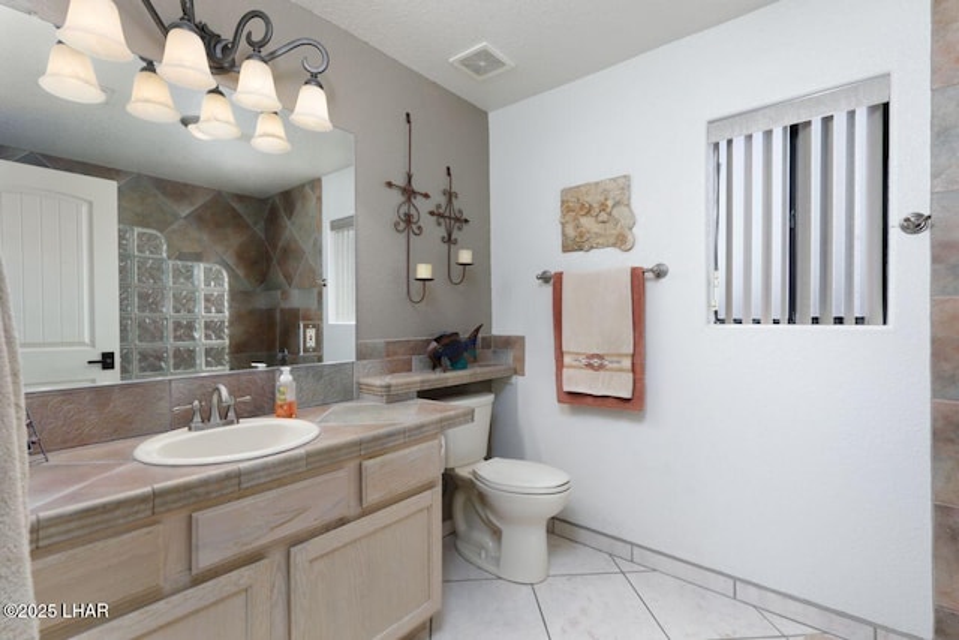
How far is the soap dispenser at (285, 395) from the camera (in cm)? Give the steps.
Edge pixels: (285, 366), (285, 418)
Actual size ≈ 18.2 cm
Size in pixels = 418 - 366 = 52 px
Focal length ≈ 440 px
Distance from the camera = focal length * actual size / size in pixels = 440 * 18.2 / 52 = 154.0 cm
